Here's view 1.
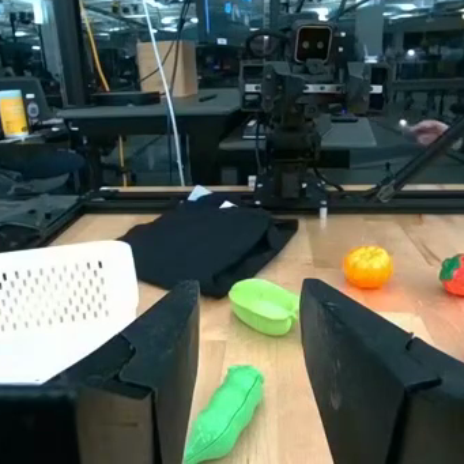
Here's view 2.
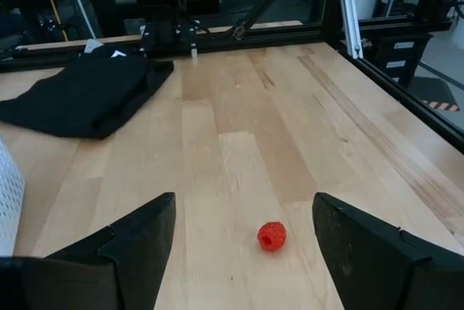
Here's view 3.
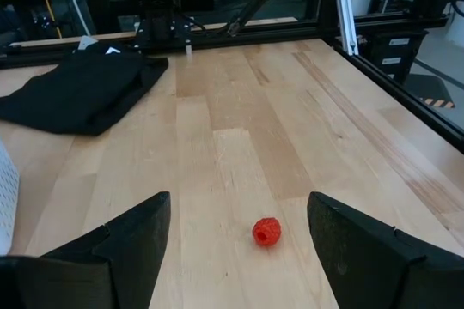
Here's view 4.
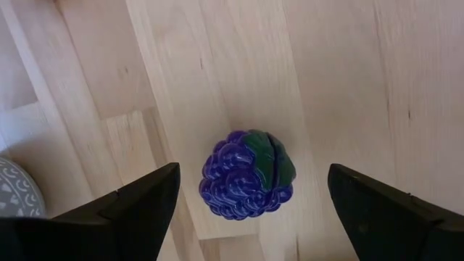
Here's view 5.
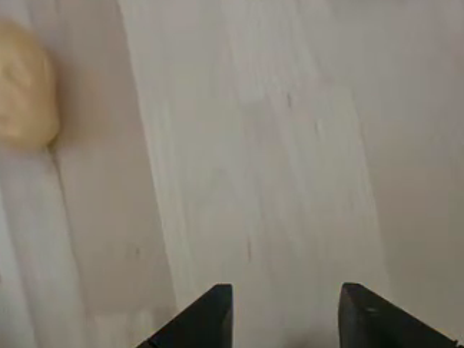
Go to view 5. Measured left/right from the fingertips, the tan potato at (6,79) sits 11.2 cm left.
